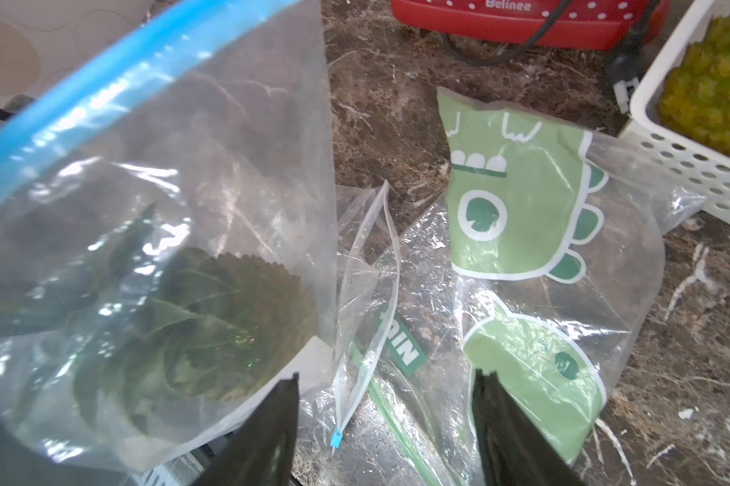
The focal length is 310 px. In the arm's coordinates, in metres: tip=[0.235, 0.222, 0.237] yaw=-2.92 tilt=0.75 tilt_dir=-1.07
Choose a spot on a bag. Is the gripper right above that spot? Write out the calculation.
Bag: at (535, 254)
Going straight down, the gripper lands at: (442, 333)
Offset right in the picture: about 0.079 m
Offset up in the picture: about 0.062 m
Picture right, in the arm's axes = (cos(yaw), sin(yaw)) = (cos(-2.92), sin(-2.92)) = (-0.976, -0.220)
Picture up, in the arm's axes = (-sin(yaw), cos(yaw)) = (0.220, -0.976)
Move = offset right * picture right + offset up * picture up = 0.079 * (-0.976, -0.220) + 0.062 * (0.220, -0.976) = (-0.063, -0.078) m
New position = tip + move = (0.235, 0.222) + (-0.063, -0.078) = (0.172, 0.144) m
Distance to move = sqrt((-0.063)^2 + (-0.078)^2) = 0.100 m
Lined up (within 0.02 m)? 0.100 >= 0.02, so no
